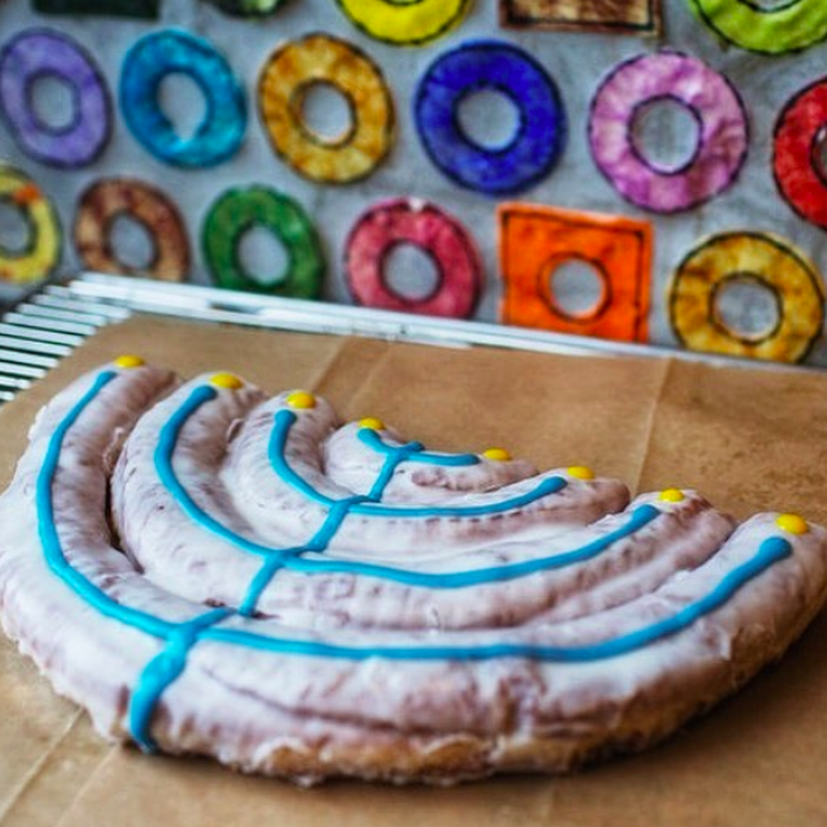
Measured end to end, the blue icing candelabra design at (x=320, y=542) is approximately 25.0 cm.
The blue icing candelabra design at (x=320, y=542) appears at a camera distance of 74.4 cm.
